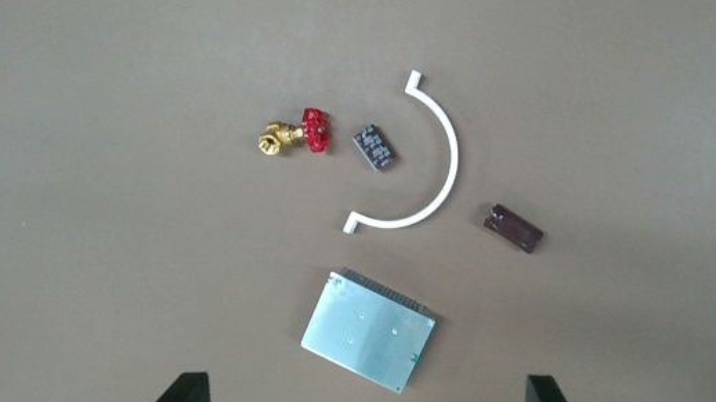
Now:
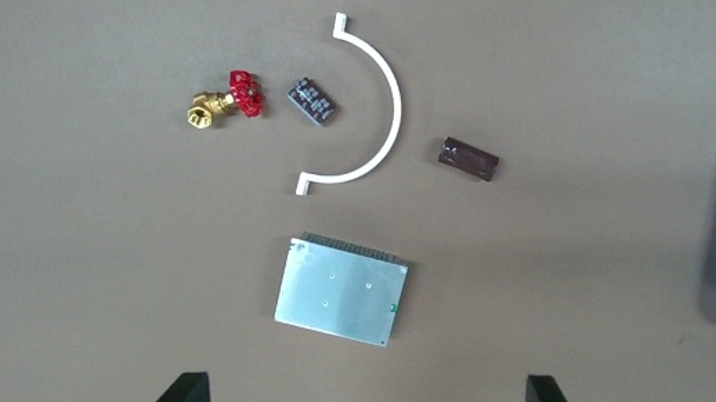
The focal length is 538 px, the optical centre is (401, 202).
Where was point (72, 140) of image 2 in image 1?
[153, 144]
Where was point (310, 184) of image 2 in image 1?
[358, 224]
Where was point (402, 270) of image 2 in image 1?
[430, 323]
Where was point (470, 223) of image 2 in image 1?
[504, 290]
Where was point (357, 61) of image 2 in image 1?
[423, 117]
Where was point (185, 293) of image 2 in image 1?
[224, 303]
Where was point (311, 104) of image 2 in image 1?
[373, 150]
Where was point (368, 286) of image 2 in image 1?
[394, 332]
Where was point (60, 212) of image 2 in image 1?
[129, 206]
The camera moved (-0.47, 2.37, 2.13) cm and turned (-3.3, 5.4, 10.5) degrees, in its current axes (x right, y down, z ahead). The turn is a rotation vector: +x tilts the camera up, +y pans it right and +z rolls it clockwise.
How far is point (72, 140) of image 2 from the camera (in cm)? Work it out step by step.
In image 1: (153, 144)
Lens distortion: small
Without the rotation = (153, 144) rotated by (3.3, -5.4, -10.5) degrees = (77, 163)
Parallax in y = 163 - 140 = 23 px
Pixels from centre = 163 - 202 = -39 px
Depth = (focal length * move down - pixels from centre * move ahead) / parallax = (538 * 2.37 - (-39) * 2.13) / 23 = (1275.06 - (-83.07)) / 23 = 1358.13 / 23 = 59.0 cm
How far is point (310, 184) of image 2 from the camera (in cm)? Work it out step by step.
In image 1: (358, 224)
Lens distortion: small
Without the rotation = (358, 224) rotated by (3.3, -5.4, -10.5) degrees = (309, 205)
Parallax in y = 205 - 184 = 21 px
Pixels from centre = 205 - 202 = 3 px
Depth = (focal length * move down - pixels from centre * move ahead) / parallax = (538 * 2.37 - 3 * 2.13) / 21 = (1275.06 - 6.39) / 21 = 1268.67 / 21 = 60.4 cm
